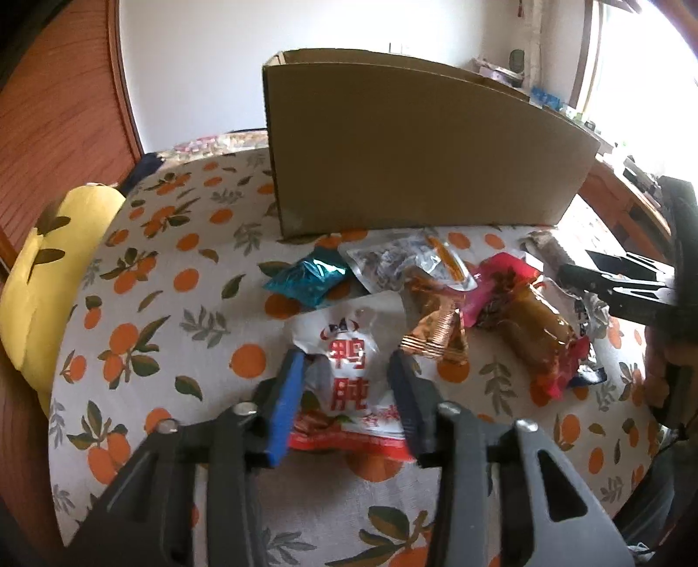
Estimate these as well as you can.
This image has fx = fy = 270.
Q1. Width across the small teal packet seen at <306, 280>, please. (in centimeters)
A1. 2.4

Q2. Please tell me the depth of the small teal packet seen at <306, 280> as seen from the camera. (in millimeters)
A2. 142

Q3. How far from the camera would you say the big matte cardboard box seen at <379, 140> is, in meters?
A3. 0.138

